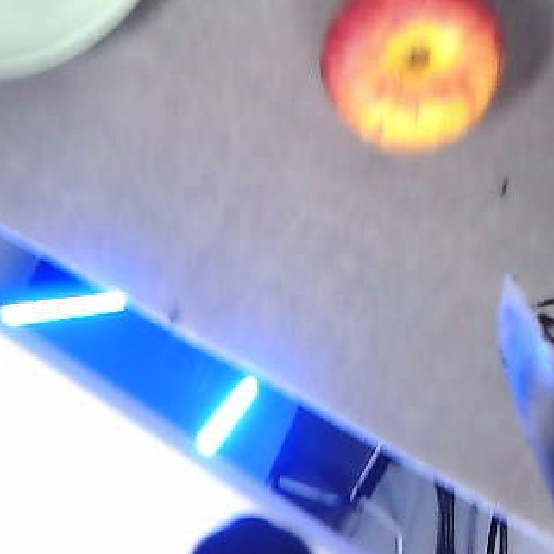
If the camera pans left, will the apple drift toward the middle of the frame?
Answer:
No.
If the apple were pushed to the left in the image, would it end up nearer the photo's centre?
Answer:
Yes.
